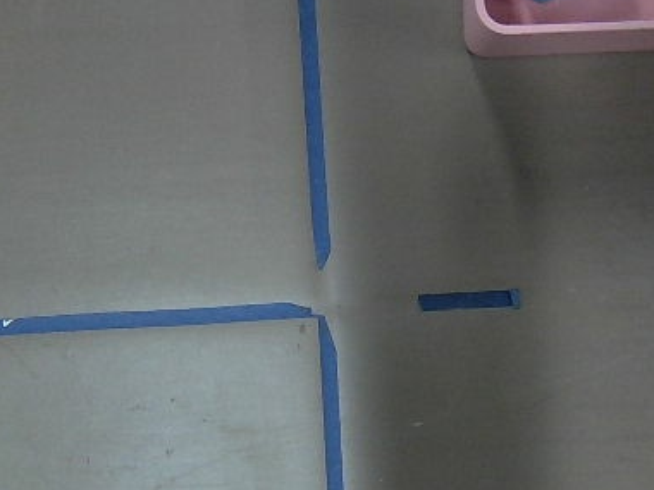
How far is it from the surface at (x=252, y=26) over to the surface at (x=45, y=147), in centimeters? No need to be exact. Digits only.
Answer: 14
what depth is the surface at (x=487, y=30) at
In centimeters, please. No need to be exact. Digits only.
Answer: 38
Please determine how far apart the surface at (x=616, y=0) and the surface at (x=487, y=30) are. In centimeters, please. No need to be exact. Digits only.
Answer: 13
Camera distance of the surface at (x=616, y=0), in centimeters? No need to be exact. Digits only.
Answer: 46
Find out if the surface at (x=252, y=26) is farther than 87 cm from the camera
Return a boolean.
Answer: False
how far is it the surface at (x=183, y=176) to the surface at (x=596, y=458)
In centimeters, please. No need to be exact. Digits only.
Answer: 30
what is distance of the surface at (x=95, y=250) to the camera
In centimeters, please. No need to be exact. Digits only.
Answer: 48
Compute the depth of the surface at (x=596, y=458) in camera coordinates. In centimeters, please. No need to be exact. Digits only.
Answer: 48
